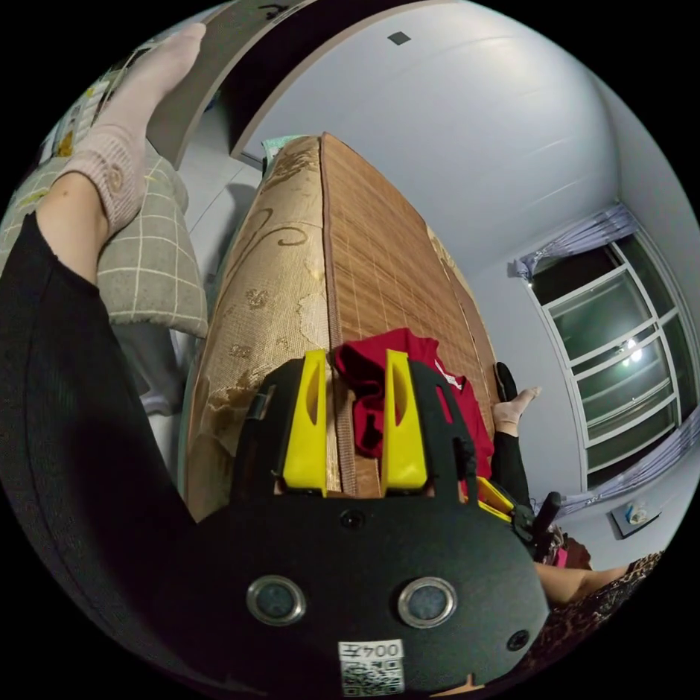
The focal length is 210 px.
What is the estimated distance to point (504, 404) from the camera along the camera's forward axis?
2.486 feet

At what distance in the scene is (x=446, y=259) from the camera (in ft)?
4.105

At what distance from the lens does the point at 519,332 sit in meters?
1.940

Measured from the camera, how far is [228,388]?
0.593ft

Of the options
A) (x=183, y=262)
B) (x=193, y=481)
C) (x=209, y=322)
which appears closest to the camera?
(x=193, y=481)

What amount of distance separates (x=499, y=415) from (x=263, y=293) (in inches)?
37.62

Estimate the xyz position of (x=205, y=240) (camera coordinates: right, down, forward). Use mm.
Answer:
(-651, -497, 748)

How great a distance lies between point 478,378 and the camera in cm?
70.4

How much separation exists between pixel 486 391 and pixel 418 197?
1.689m

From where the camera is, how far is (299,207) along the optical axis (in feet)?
1.032

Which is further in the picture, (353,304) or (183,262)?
(353,304)

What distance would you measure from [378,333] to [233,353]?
0.634ft

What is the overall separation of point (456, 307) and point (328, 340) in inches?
31.94

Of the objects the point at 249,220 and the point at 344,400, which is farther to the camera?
the point at 249,220

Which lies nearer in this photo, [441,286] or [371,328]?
[371,328]

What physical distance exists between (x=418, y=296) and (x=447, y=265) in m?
0.889

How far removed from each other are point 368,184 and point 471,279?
236.8cm

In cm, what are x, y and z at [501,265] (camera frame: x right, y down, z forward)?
(196.7, -111.5, 218.8)

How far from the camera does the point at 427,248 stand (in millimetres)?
929

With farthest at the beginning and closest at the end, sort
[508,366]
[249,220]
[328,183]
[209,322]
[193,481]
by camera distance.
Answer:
[508,366] > [328,183] > [249,220] > [209,322] > [193,481]

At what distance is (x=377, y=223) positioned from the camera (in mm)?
513

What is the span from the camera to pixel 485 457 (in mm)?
477

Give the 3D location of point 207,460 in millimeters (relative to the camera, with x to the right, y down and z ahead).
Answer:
(-136, 103, 155)
